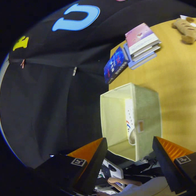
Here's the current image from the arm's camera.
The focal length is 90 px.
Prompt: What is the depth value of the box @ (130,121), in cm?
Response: roughly 41.4 cm

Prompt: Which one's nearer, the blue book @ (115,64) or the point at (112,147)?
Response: the point at (112,147)

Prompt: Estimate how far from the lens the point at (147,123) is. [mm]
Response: roughly 239 mm

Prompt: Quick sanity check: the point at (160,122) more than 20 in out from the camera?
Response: no

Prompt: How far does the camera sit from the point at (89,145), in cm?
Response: roughly 12.1 cm

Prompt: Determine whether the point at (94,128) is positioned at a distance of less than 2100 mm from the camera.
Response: yes

